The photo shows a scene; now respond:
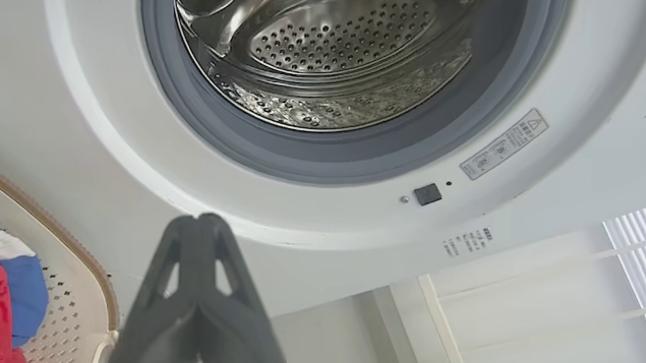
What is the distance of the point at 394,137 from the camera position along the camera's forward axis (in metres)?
0.525

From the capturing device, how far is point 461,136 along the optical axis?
0.506 m

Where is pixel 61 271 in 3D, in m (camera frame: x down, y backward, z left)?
(0.100, -0.502, 0.284)

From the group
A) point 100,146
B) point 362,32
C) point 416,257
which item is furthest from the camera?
point 362,32

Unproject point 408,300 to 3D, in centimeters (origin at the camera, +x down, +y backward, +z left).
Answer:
(50.2, -219.8, -34.5)

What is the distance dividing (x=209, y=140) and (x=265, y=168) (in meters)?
0.066

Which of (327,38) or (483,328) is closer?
(327,38)

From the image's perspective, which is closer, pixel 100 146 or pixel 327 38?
pixel 100 146

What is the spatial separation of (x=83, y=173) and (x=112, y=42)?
0.146 meters

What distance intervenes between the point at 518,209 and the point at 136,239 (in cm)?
40.2

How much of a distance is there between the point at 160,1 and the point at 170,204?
0.690 ft

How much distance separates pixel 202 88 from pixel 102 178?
0.477 ft

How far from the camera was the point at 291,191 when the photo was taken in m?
0.539

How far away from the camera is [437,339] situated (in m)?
2.105

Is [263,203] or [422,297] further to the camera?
[422,297]

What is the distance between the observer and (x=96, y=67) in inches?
17.42

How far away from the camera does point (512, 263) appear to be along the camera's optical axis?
1993 millimetres

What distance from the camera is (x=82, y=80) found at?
44.5 centimetres

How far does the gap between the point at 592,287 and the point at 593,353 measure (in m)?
0.221

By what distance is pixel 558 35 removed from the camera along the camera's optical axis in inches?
17.44

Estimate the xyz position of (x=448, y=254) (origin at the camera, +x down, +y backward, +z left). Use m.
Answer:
(0.080, -0.575, -0.131)

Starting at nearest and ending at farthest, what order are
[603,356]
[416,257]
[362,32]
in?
[416,257], [362,32], [603,356]

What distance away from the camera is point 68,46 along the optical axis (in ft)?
1.387
